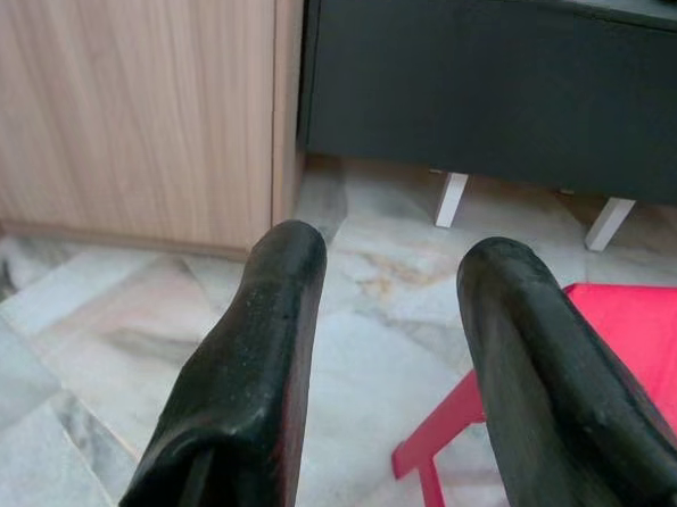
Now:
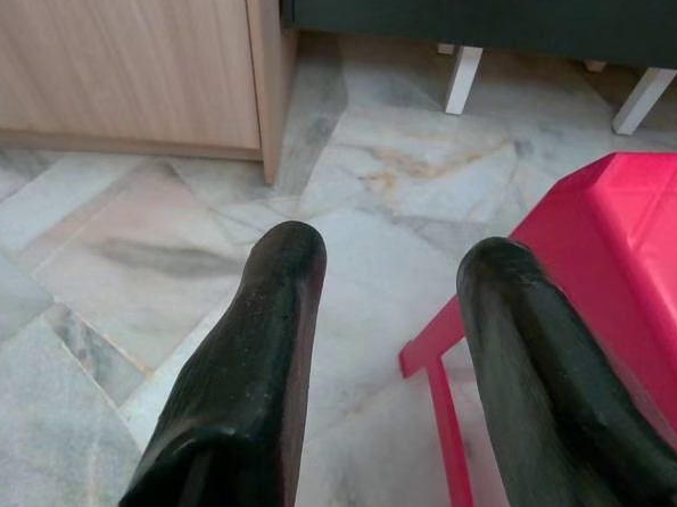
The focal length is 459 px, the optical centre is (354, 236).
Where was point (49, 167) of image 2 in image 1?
[71, 258]
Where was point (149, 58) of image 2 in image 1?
[183, 171]
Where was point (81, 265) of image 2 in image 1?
[91, 353]
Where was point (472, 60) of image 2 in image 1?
[461, 178]
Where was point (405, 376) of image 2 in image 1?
[398, 477]
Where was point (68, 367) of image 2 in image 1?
[68, 457]
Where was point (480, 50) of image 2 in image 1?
[467, 173]
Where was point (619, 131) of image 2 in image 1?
[591, 247]
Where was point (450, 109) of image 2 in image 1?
[439, 222]
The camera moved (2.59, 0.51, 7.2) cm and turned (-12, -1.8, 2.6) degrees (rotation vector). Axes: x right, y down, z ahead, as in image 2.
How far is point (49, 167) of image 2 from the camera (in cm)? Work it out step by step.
Same point in image 1: (71, 258)
Lens distortion: small
With the camera's turn undone = (71, 258) rotated by (12, 1.8, -2.6) degrees = (87, 174)
Parallax in x = 87 - 49 = 38 px
Pixels from centre = 87 - 354 = -267 px
Depth = (focal length × move right - pixels from centre × move ahead) / parallax = (459 × 2.59 - (-267) × 7.2) / 38 = (1188.81 - (-1922.4)) / 38 = 3111.21 / 38 = 81.9 cm
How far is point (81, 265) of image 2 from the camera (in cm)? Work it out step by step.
Same point in image 1: (91, 353)
Lens distortion: small
With the camera's turn undone = (91, 353) rotated by (12, 1.8, -2.6) degrees = (121, 264)
Parallax in x = 121 - 81 = 40 px
Pixels from centre = 121 - 354 = -233 px
Depth = (focal length × move right - pixels from centre × move ahead) / parallax = (459 × 2.59 - (-233) × 7.2) / 40 = (1188.81 - (-1677.6)) / 40 = 2866.41 / 40 = 71.7 cm
